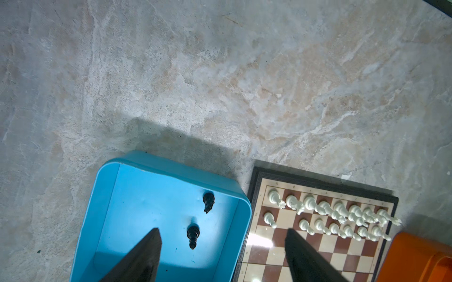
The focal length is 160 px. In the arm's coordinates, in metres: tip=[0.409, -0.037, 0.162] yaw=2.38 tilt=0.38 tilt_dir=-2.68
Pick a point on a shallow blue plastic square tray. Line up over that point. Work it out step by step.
Shallow blue plastic square tray: at (148, 192)
Spot straight below the gripper: (207, 172)
Gap right in the picture ≈ -0.087 m
Gap up in the picture ≈ -0.029 m
Picture right, in the arm's axes = (cos(yaw), sin(yaw)) = (cos(2.38), sin(2.38)) = (-0.724, 0.690)
Picture up, in the arm's axes = (-sin(yaw), cos(yaw)) = (-0.690, -0.724)
Move = gap right × picture right + gap up × picture up = -0.087 × (-0.724, 0.690) + (-0.029) × (-0.690, -0.724) = (0.083, -0.039) m
New position = tip + move = (0.409, -0.037) + (0.083, -0.039) = (0.492, -0.076) m
Length of the move = √(0.083² + (-0.039)²) = 0.092 m
Lined up already (within 0.02 m)? 0.092 ≥ 0.02, so no
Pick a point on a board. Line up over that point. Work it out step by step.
Board: at (353, 256)
Spot straight below the gripper: (207, 172)
Gap right in the picture ≈ 0.269 m
Gap up in the picture ≈ -0.162 m
Picture right, in the arm's axes = (cos(yaw), sin(yaw)) = (cos(2.38), sin(2.38)) = (-0.724, 0.690)
Picture up, in the arm's axes = (-sin(yaw), cos(yaw)) = (-0.690, -0.724)
Move = gap right × picture right + gap up × picture up = 0.269 × (-0.724, 0.690) + (-0.162) × (-0.690, -0.724) = (-0.083, 0.303) m
New position = tip + move = (0.409, -0.037) + (-0.083, 0.303) = (0.326, 0.266) m
Length of the move = √((-0.083)² + 0.303²) = 0.314 m
Lined up already (within 0.02 m)? 0.314 ≥ 0.02, so no
